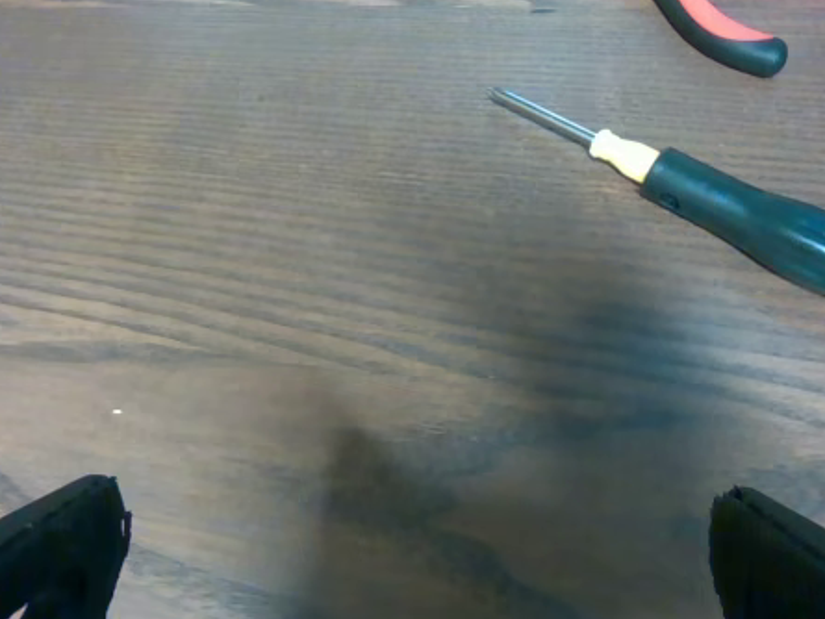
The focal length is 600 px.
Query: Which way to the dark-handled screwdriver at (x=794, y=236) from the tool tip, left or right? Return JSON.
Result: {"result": "right"}
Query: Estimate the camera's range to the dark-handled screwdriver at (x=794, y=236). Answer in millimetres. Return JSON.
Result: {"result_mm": 180}
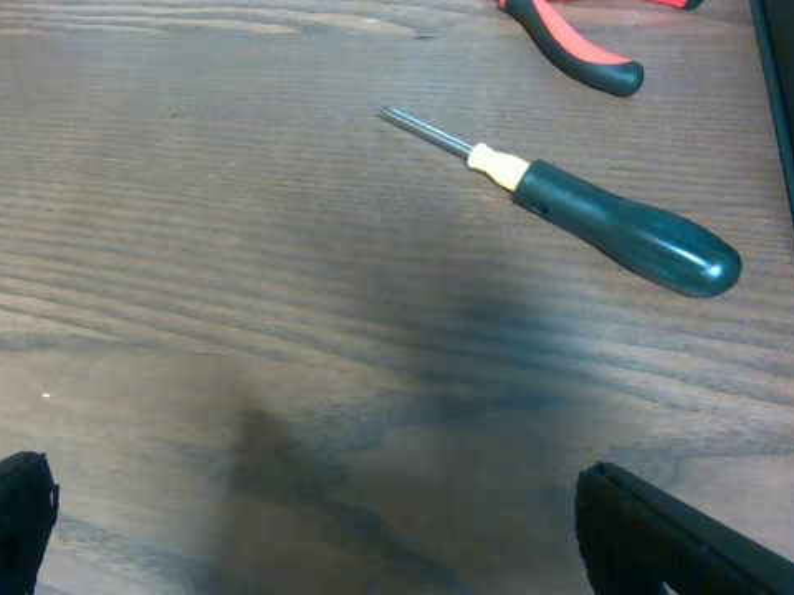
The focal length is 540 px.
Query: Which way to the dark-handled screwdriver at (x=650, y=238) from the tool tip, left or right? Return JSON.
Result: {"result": "right"}
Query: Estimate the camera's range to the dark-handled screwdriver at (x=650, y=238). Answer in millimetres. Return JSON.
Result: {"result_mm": 180}
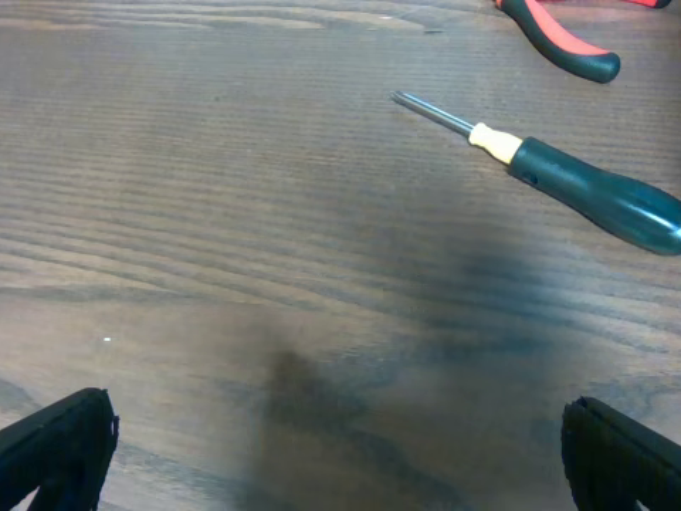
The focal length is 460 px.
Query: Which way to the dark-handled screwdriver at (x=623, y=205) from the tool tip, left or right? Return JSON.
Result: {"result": "right"}
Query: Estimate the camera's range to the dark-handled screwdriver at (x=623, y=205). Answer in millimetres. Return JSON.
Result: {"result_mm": 181}
